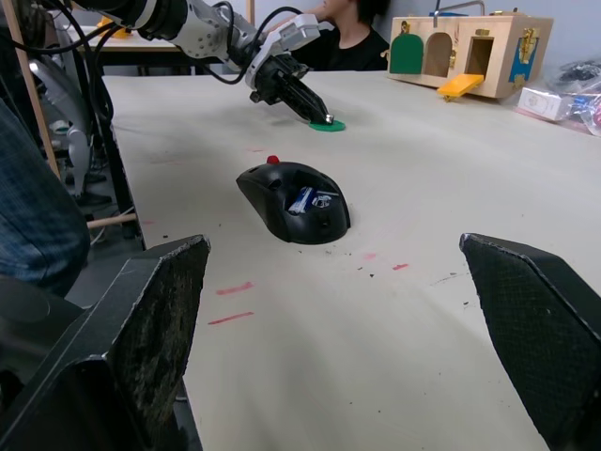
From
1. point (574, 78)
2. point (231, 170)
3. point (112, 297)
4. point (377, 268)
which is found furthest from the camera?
point (574, 78)

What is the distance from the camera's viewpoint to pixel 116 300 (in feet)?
0.21

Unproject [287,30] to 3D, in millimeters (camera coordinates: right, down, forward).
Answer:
(-12, -240, 452)

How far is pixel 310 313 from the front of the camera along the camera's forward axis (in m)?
0.18

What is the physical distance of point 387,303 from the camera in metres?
0.19

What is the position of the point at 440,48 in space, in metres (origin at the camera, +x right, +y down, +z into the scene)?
(0.295, -0.364, 0.748)

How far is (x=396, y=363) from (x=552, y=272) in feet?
0.33

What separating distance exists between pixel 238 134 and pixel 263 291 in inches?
11.33

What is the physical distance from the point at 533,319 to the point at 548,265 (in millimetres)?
11

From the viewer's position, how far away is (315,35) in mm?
456

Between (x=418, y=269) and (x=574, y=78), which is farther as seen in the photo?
(x=574, y=78)

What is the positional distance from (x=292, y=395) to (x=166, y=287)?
0.09 m

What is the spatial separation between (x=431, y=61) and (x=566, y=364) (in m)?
0.83

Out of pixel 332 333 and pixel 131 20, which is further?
pixel 131 20

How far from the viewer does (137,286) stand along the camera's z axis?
66 millimetres

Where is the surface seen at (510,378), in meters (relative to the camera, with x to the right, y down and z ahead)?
(0.048, 0.034, 0.081)

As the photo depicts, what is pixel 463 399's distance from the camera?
0.462 feet

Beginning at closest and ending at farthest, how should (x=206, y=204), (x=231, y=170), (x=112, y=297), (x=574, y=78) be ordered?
(x=112, y=297) < (x=206, y=204) < (x=231, y=170) < (x=574, y=78)

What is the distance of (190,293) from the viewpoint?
0.09 metres

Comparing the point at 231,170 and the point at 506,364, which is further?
the point at 231,170

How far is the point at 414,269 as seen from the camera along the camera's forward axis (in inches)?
8.67

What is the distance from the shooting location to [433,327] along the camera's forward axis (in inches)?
6.94

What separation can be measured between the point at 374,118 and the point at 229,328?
1.457 ft
